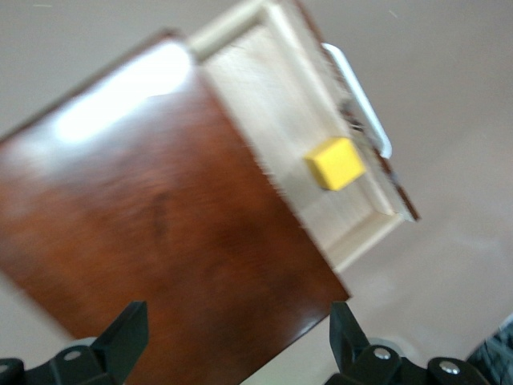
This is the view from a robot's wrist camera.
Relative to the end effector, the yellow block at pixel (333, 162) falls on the right.
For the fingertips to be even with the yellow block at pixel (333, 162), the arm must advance 22.4 centimetres.
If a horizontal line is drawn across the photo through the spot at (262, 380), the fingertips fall above it.
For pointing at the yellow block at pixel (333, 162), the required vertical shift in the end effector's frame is up.
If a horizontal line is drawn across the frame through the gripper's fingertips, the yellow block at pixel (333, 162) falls above it.
